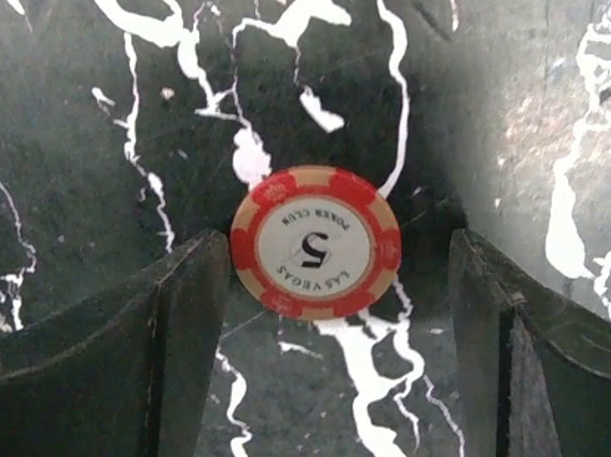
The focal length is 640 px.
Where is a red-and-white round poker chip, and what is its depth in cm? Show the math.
Location: (318, 236)
Opposite edges: (232, 243), (400, 243)
Span in the image = 400 - 232 = 168 px
Physical span ~ 3.8 cm
Depth = focal length * physical span / span in the image = 640 * 3.8 / 168 = 14.5 cm
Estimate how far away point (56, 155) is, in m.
0.144
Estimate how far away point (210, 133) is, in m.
0.142
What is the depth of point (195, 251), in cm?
12.7
